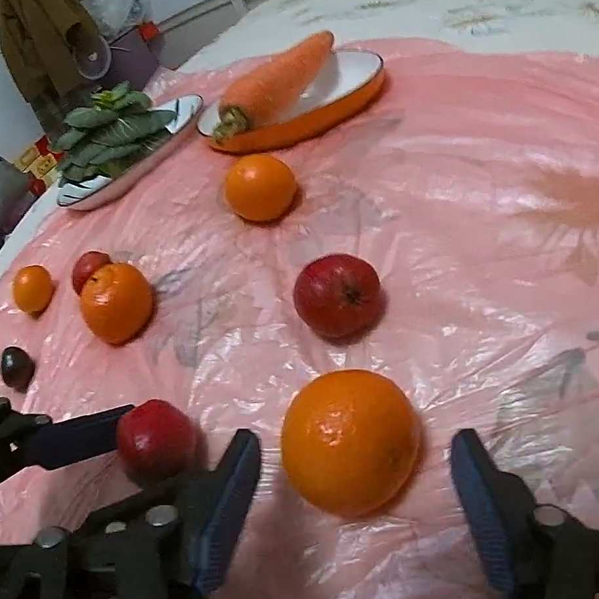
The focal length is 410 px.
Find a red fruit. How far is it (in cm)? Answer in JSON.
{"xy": [339, 301], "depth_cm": 14.7}
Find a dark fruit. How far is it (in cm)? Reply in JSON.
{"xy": [14, 362], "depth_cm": 19.4}
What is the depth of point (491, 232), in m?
0.167
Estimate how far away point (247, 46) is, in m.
0.524
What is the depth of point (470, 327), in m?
0.144
